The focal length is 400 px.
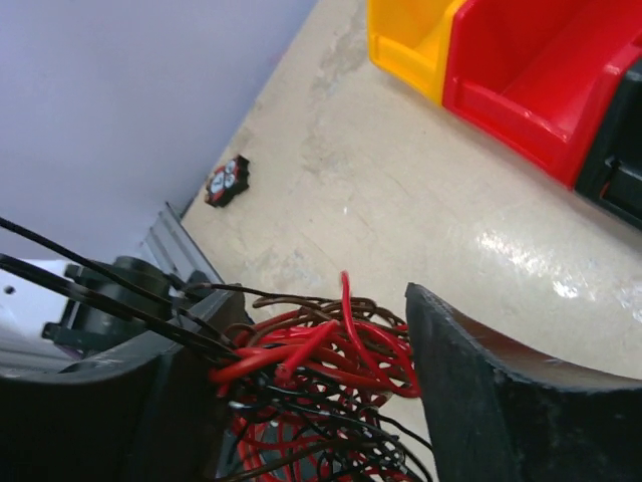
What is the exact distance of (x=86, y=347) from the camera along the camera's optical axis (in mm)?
299

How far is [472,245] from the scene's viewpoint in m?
0.274

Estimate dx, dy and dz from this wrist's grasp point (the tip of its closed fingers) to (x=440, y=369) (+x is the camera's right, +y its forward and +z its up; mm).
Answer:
(32, -43, -15)

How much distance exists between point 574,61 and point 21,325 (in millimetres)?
439

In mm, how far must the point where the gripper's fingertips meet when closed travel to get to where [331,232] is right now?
223

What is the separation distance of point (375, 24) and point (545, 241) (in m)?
0.241

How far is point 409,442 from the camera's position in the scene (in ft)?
0.833

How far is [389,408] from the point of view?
0.271 metres

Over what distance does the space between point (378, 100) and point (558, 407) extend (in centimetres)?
38.2

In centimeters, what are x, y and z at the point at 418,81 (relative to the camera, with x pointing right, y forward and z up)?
(7.3, 31.8, 13.4)

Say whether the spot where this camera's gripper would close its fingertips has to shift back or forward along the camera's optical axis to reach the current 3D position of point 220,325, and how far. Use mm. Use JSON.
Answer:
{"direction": "back", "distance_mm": 34}

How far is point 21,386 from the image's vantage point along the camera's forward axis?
0.042 m

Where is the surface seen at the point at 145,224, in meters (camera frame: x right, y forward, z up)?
(-0.290, 0.622, 0.036)

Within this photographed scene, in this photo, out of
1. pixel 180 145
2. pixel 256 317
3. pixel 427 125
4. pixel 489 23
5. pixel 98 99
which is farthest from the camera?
pixel 180 145

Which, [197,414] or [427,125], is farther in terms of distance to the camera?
[427,125]

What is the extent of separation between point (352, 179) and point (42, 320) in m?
0.279

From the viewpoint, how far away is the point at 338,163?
1.309ft

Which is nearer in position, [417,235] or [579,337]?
[579,337]

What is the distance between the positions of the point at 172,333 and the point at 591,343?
21.5 cm

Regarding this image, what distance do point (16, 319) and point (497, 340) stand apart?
333 millimetres

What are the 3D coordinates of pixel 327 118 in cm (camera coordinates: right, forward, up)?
(-0.2, 43.9, 14.3)

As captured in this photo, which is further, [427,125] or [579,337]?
[427,125]

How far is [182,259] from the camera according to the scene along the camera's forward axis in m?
0.533

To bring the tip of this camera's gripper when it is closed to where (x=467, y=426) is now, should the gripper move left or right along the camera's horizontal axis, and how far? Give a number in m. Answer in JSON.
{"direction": "right", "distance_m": 0.032}

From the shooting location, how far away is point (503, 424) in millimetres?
69

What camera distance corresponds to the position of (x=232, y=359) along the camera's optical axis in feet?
0.373

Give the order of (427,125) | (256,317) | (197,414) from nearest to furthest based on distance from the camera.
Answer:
(197,414)
(427,125)
(256,317)
